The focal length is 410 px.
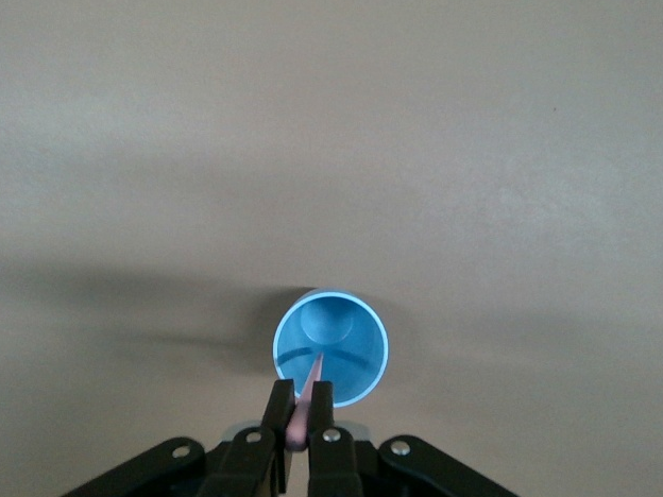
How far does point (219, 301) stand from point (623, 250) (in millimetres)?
377

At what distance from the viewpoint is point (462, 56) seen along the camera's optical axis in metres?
0.37

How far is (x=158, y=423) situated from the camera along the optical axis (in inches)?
14.96

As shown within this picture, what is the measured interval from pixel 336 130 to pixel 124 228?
21.1 centimetres

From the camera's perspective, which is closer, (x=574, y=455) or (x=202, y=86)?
(x=202, y=86)

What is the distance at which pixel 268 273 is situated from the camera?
37.4 cm

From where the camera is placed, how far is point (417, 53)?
0.37 m

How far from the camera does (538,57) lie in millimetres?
370

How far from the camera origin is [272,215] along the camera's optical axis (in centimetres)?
37.2

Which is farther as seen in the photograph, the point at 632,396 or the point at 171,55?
the point at 632,396

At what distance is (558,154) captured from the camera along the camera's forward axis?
1.229 ft

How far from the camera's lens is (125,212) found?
370mm

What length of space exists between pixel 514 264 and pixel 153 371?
0.35 m

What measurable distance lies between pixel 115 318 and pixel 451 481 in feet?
1.18

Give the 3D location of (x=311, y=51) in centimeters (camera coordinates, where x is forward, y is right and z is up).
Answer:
(36.6, -1.8, 17.6)

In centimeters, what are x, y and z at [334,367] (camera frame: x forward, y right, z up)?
(34.0, 0.2, -9.9)

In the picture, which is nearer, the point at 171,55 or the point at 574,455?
the point at 171,55
